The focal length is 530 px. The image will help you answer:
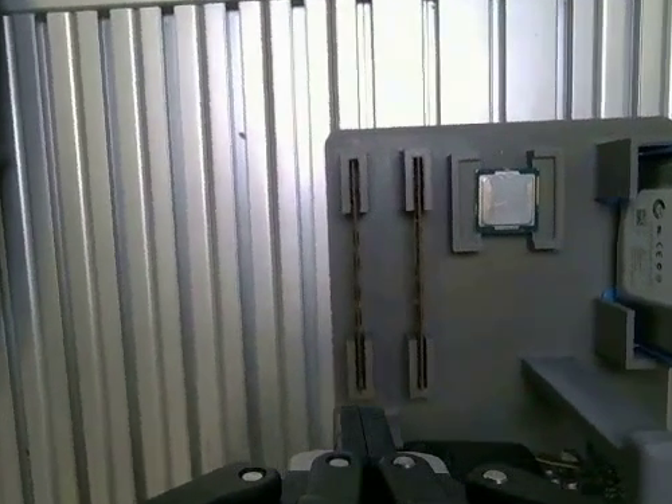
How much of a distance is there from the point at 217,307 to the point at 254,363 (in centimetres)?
4.4

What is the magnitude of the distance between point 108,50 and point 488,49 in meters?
0.233

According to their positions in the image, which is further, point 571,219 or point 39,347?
point 39,347

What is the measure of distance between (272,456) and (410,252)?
6.31 inches

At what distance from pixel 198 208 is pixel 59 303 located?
11.1 cm

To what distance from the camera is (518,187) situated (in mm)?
308

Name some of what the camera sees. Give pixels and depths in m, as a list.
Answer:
- grey holder [495,333]: 0.328 m
- slatted table [157,266]: 0.335 m
- processor chip [508,200]: 0.309 m

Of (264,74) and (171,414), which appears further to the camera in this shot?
(171,414)

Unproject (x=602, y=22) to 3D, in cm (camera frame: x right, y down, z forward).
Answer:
(15.6, -13.5, 31.5)

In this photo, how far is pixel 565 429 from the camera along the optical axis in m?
0.333

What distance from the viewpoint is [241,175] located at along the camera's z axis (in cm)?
33.0

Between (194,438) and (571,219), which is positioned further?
(194,438)

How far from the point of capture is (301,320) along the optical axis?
1.103 ft

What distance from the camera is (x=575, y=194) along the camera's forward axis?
318mm

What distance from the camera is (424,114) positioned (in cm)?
32.2

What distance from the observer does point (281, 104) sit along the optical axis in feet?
1.063

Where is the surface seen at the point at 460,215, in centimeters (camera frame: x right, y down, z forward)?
(7.3, -2.1, 31.4)

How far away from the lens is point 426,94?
0.322m
